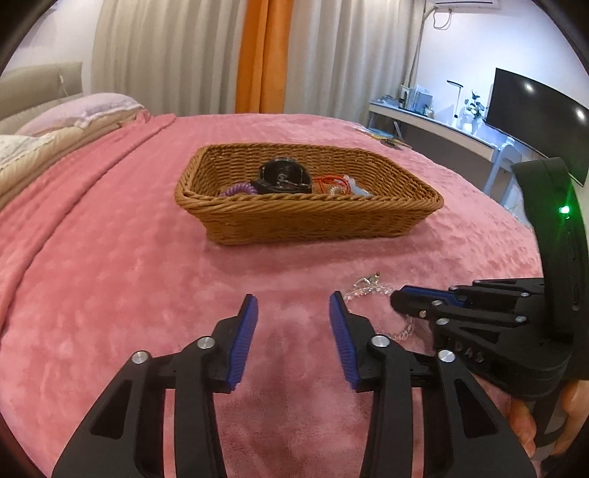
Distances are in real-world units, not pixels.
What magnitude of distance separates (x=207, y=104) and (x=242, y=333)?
197.9 cm

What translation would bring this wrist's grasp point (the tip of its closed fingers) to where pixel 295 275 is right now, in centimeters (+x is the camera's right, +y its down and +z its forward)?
(0.1, -0.7, 6.2)

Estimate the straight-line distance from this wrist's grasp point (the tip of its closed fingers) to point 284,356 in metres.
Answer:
0.038

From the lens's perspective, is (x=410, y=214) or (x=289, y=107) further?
(x=289, y=107)

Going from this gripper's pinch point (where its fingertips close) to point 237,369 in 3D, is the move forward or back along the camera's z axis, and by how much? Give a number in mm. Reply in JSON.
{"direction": "back", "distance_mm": 56}

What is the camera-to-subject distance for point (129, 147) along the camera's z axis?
0.482m

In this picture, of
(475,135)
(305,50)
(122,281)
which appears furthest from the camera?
(305,50)

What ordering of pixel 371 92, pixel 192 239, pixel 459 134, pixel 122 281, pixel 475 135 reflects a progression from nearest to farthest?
1. pixel 122 281
2. pixel 192 239
3. pixel 459 134
4. pixel 475 135
5. pixel 371 92

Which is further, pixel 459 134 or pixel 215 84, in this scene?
pixel 215 84

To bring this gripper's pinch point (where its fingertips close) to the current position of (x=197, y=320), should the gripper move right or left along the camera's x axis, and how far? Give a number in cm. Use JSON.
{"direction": "left", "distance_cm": 6.9}

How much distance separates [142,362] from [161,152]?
0.551 metres

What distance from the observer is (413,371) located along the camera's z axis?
0.209 feet

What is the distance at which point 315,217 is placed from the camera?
20.1cm

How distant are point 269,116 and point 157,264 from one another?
1126mm

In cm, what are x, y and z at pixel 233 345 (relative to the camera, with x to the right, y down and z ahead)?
(-2.4, 4.0, 7.9)

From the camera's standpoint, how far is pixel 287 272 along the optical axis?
0.639ft

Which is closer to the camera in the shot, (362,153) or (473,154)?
(362,153)

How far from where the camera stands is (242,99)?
1.587 meters

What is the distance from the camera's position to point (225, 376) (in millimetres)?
65

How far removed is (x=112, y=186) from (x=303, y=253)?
14.32 inches

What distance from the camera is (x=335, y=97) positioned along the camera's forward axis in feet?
5.802

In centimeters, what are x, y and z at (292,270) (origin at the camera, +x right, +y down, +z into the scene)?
(-0.1, 2.4, 19.7)

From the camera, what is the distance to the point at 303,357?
132mm

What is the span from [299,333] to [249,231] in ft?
0.326

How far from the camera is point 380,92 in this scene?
1781mm

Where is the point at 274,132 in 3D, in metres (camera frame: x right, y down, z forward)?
(-0.066, -0.369, 0.688)

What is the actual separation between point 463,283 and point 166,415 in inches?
11.48
